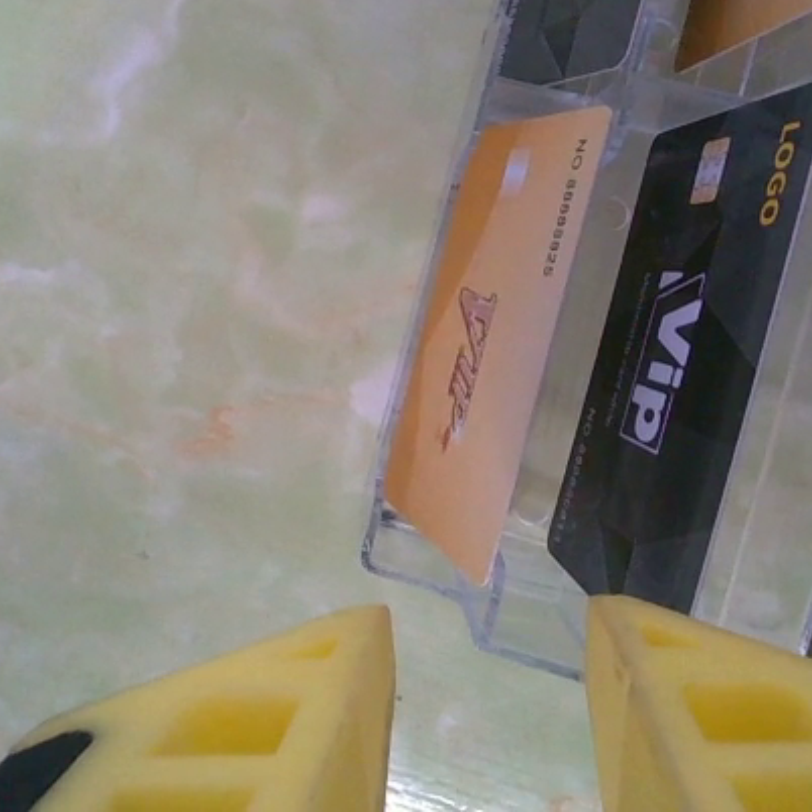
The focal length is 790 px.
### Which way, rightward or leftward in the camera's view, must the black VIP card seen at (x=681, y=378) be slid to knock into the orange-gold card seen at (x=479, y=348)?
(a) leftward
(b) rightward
(a) leftward

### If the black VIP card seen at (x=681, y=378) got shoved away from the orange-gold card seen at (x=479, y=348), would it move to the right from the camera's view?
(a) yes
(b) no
(a) yes

